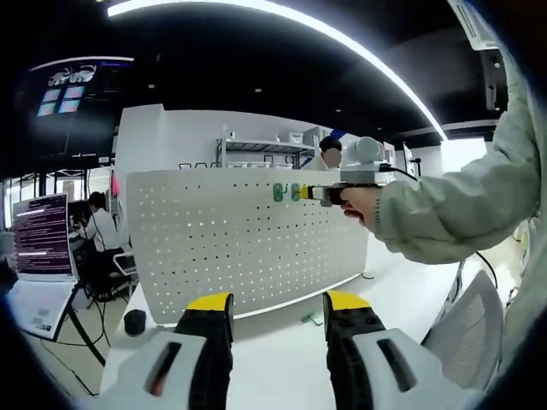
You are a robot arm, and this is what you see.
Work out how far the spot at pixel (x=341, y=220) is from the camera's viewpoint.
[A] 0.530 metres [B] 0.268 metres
[A] 0.530 metres
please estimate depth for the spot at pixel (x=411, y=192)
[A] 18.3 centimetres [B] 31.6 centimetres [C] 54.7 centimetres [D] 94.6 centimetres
[A] 18.3 centimetres
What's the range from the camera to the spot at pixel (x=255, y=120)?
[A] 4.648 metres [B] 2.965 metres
[B] 2.965 metres
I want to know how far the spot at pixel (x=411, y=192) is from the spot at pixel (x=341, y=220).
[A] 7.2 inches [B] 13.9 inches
[B] 13.9 inches
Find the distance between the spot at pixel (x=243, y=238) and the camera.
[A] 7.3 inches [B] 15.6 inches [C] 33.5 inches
[B] 15.6 inches
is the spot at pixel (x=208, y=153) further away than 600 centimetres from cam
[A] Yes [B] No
[B] No
